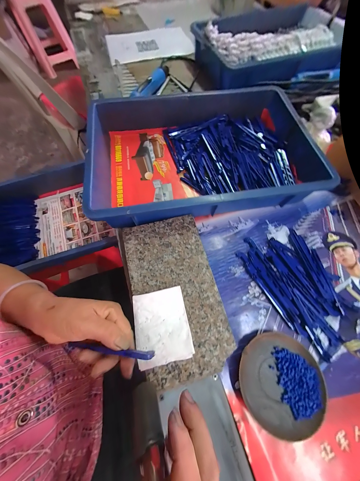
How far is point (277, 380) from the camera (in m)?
0.218
